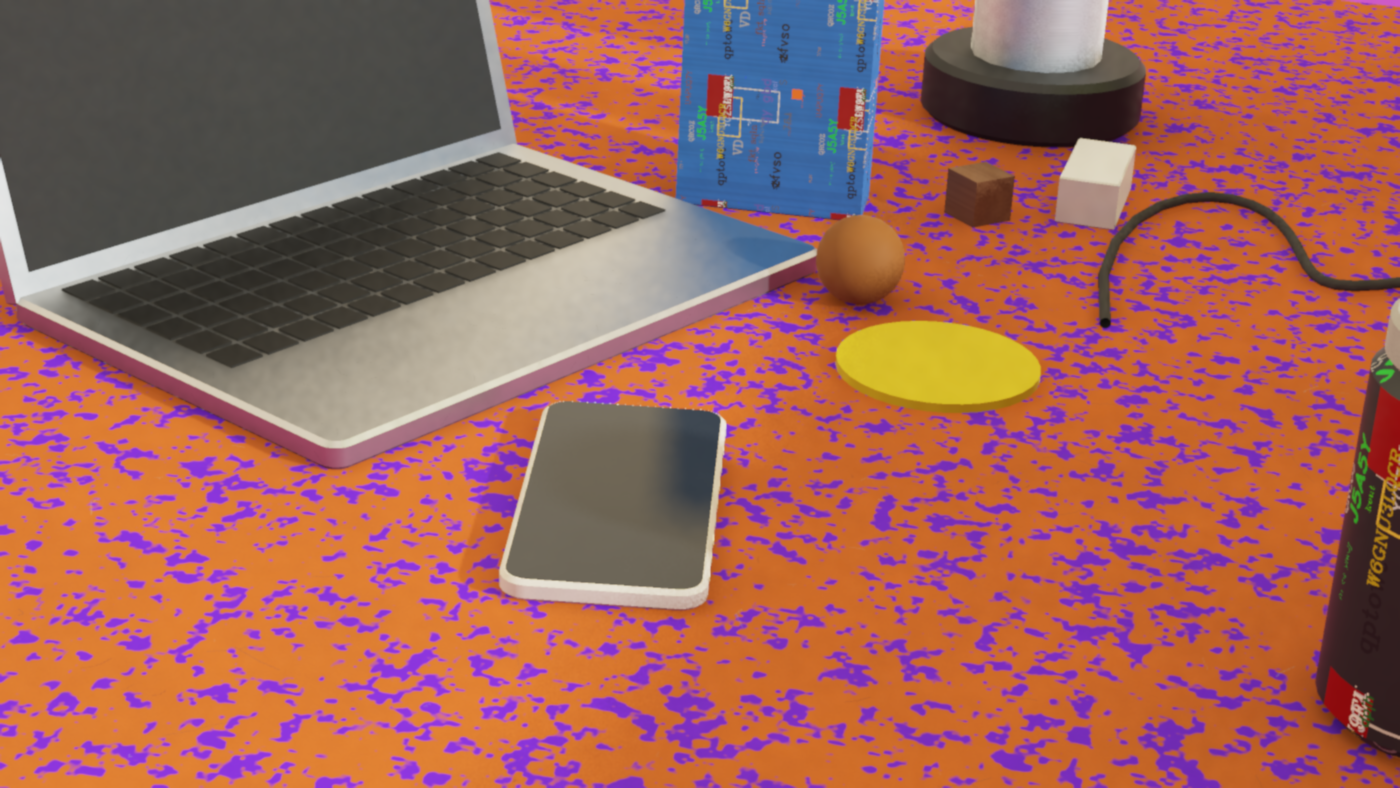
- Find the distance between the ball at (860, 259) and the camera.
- 107.0 centimetres
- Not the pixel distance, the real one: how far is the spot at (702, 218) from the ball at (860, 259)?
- 10.9 centimetres
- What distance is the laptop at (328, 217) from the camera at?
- 112.6 centimetres
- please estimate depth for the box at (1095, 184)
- 118.9 centimetres
